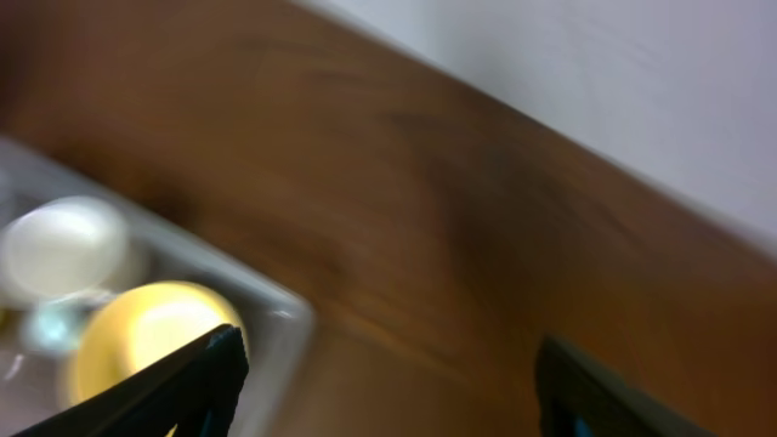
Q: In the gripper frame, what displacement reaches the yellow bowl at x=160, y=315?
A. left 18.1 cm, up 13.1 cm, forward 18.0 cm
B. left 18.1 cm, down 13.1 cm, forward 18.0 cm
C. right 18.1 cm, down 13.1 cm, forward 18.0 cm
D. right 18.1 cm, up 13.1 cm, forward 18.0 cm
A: B. left 18.1 cm, down 13.1 cm, forward 18.0 cm
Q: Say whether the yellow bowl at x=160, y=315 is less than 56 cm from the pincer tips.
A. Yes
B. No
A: A. Yes
